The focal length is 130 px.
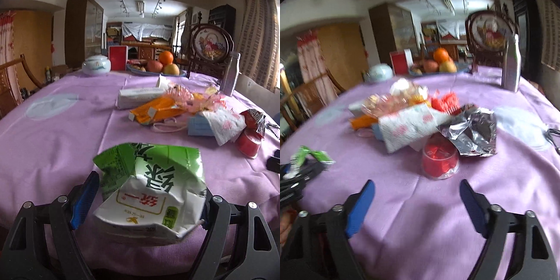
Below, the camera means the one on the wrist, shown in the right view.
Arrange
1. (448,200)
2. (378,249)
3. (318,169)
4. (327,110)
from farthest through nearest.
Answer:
(327,110) > (318,169) > (448,200) > (378,249)

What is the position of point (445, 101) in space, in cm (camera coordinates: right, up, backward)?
(4.7, 7.2, -23.5)

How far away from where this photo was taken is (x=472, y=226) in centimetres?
9.6

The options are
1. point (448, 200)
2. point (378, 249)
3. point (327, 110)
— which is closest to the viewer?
point (378, 249)

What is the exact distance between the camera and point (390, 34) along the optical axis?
1812 mm

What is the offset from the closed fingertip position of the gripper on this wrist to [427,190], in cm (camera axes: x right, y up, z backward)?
(0.9, -1.4, -1.4)

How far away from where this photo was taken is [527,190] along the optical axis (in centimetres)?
11.4

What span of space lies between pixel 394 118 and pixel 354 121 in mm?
121

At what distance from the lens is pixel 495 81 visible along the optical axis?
44.2cm

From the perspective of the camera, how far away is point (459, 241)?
0.088 metres

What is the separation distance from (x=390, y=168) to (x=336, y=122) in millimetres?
264

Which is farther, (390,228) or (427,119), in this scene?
(427,119)

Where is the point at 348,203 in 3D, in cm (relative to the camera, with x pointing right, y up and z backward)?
(-4.9, -4.3, -7.4)

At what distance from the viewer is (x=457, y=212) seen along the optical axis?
0.111 meters

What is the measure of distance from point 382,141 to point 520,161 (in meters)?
0.225

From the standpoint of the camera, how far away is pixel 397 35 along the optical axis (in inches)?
76.99

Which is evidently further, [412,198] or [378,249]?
[412,198]

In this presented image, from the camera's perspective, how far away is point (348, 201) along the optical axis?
0.075 metres

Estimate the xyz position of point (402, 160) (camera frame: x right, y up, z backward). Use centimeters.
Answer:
(-2.5, -2.8, -18.2)

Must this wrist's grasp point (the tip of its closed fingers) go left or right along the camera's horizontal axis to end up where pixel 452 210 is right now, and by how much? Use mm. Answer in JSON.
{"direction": "right", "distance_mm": 33}

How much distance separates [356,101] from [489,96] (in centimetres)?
44.3

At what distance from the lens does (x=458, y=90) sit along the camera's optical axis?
0.372 m

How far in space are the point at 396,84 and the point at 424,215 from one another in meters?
0.315

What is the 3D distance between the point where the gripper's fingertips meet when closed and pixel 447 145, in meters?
0.048

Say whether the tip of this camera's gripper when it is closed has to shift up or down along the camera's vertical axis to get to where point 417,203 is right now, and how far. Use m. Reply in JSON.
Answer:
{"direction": "down", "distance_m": 0.023}

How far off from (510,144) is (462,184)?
0.136m
